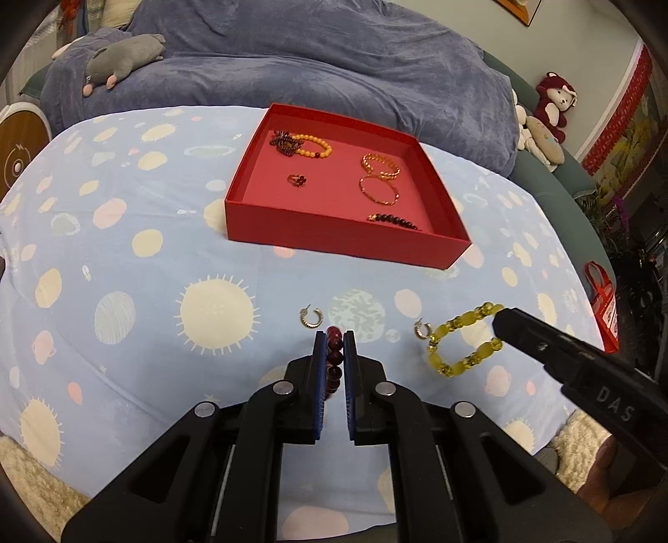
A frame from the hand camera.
Could you check which is nearer to the camera, the spot at pixel (180, 127) or the spot at pixel (299, 430)? Use a full sentence. Looking at the spot at pixel (180, 127) and the spot at pixel (299, 430), what sits nearer the lens is the spot at pixel (299, 430).
From where this photo was taken, how far away is the spot at pixel (211, 135)? Use a full sentence. From where the picture was taken, the spot at pixel (211, 135) is about 318 millimetres away.
In this image, which is closer: the spot at pixel (471, 318) or the spot at pixel (318, 252)? Use a full sentence. Between the spot at pixel (471, 318) and the spot at pixel (318, 252), the one that comes first in depth is the spot at pixel (471, 318).
